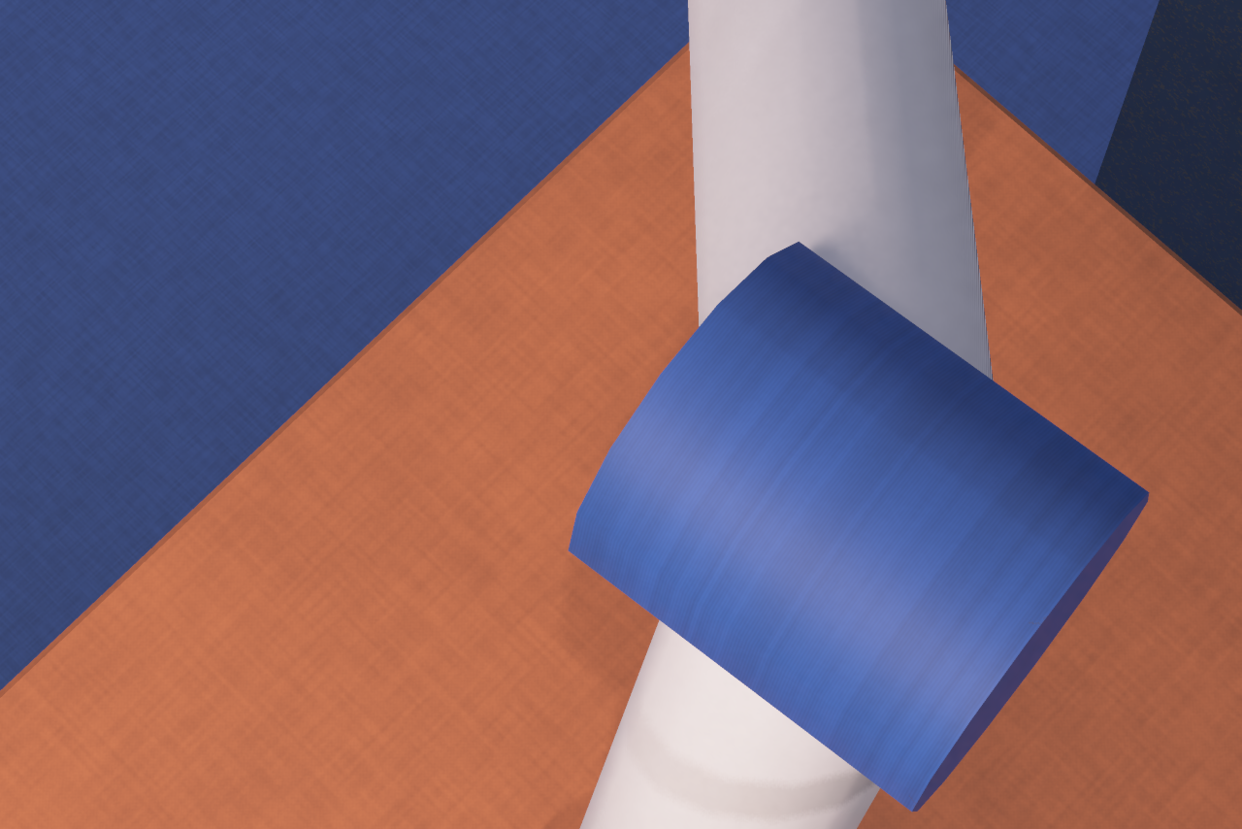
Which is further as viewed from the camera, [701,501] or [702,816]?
[702,816]

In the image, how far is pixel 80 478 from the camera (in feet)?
4.48

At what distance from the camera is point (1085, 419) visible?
0.69 meters

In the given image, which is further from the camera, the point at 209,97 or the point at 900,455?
the point at 209,97

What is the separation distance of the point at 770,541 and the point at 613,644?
32.2 cm

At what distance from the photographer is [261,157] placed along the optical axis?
4.642 feet

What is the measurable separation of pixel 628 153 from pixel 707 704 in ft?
1.10

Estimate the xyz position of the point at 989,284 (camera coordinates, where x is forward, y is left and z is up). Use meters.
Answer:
(0.706, -0.089, 0.031)

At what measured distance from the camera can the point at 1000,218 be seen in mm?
711

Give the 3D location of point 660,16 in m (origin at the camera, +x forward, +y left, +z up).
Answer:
(1.435, -0.019, 0.196)

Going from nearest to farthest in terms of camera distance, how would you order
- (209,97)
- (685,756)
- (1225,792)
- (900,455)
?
(900,455) → (685,756) → (1225,792) → (209,97)

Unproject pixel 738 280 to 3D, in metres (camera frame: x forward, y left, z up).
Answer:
(0.395, -0.016, 0.018)

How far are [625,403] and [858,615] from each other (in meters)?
0.34

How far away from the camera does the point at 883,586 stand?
0.36 m

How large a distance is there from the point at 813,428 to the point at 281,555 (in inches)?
13.58

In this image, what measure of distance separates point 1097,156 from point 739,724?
104.7 cm

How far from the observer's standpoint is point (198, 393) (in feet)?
4.52

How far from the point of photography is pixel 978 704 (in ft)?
1.16

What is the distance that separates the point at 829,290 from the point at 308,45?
1.09 metres

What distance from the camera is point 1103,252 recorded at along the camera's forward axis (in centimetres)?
70.8

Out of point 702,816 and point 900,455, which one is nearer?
point 900,455

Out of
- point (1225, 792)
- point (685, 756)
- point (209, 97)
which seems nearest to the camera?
point (685, 756)

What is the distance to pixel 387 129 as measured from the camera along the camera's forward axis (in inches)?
55.84
